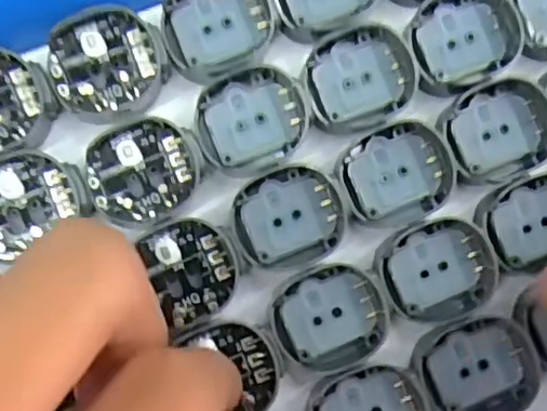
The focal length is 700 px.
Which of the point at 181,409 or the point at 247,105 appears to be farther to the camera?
the point at 247,105

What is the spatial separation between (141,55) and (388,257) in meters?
0.08

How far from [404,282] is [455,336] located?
19 millimetres

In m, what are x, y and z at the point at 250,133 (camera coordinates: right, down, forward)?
(-0.006, -0.018, 0.179)

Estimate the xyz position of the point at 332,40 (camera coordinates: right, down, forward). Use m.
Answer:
(0.015, -0.042, 0.181)

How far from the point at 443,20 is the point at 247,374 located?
105mm

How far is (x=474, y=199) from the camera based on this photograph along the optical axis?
190mm

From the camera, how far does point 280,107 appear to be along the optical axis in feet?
0.59

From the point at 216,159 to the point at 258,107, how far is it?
1.7 centimetres

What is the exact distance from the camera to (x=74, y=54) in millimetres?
173

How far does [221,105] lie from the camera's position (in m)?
0.18

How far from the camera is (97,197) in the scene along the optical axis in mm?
170

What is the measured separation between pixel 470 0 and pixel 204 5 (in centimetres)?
7.0

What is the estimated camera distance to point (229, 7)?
180 millimetres

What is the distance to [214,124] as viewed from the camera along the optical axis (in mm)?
178

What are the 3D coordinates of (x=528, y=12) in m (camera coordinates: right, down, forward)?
(0.068, -0.051, 0.189)

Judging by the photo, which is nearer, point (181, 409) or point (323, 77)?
point (181, 409)

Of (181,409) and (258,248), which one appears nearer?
(181,409)

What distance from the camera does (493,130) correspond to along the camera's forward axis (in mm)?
185

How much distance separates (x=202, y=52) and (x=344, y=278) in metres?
0.07

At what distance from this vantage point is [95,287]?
0.10 metres
